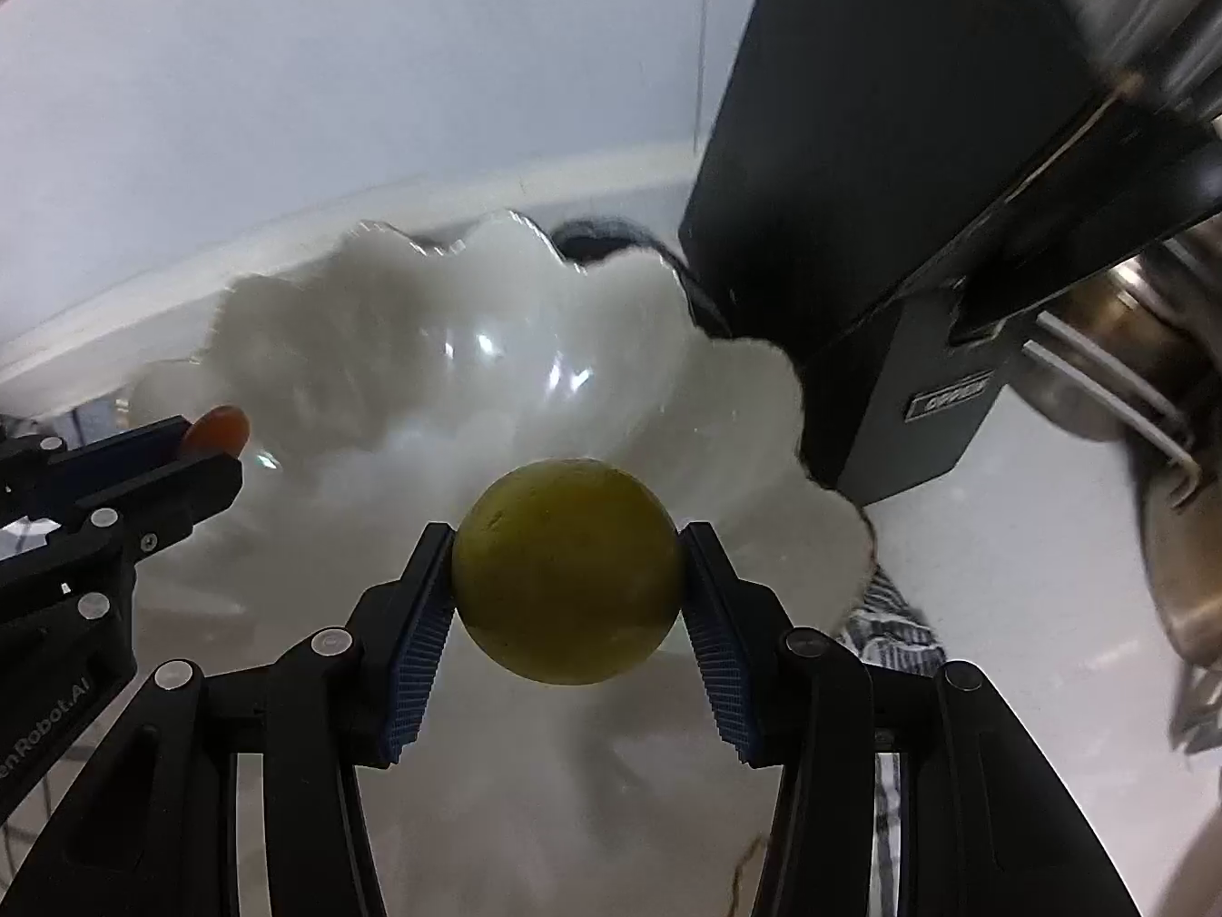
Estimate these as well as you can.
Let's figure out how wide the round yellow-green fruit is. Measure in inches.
Best guess: 1.7 inches.
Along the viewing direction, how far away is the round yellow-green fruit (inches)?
3.7 inches.
